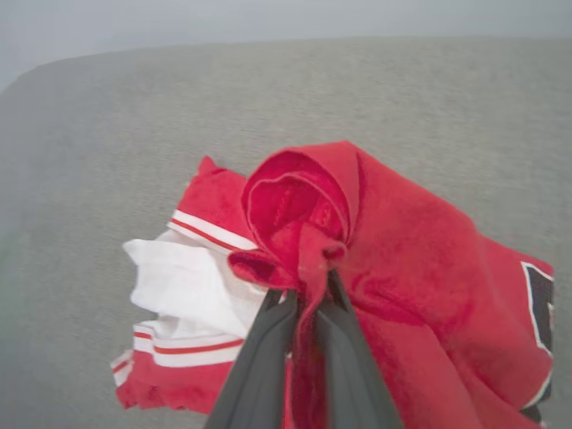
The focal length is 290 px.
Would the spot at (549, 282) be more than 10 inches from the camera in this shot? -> no
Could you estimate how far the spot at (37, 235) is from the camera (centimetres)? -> 30 centimetres from the camera.
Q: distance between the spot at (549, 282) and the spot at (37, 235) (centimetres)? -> Close to 43 centimetres.
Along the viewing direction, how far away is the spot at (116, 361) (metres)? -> Roughly 0.22 metres.
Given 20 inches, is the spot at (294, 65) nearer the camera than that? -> yes
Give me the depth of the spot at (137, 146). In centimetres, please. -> It's roughly 31 centimetres from the lens.
